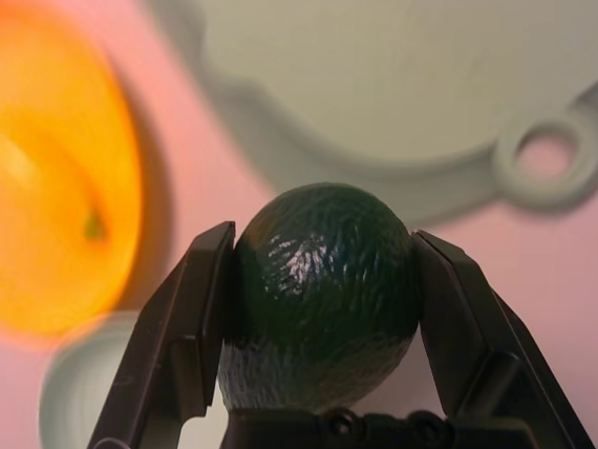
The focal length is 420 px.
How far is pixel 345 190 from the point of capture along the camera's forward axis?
0.12 m

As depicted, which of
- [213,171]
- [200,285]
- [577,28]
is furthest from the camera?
[213,171]

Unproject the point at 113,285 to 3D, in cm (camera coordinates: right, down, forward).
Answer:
(-10.2, 3.4, 22.5)

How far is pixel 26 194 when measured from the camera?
24.3 centimetres

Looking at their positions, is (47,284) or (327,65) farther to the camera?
(47,284)

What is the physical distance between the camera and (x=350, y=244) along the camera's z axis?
0.338 ft

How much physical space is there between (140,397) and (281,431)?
2.7 centimetres

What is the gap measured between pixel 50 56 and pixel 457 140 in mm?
215

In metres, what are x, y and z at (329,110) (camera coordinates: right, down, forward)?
(0.014, -0.051, 0.185)

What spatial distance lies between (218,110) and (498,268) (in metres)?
0.15

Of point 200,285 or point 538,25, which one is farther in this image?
point 538,25

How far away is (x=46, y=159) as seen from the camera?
0.774 feet

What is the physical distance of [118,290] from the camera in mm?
223

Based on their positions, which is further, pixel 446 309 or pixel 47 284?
pixel 47 284

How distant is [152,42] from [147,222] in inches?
3.78

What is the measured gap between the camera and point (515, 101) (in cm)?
16.0

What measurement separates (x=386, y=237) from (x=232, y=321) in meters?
0.05

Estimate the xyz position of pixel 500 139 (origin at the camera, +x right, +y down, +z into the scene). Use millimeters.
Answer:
(80, -34, 165)

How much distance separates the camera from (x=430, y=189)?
0.587 ft

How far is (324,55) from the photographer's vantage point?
18.1 centimetres

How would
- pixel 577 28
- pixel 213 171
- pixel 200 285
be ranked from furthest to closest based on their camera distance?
pixel 213 171 > pixel 577 28 > pixel 200 285

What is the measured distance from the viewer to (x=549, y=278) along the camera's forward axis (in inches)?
6.76

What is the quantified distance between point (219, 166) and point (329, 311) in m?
0.13
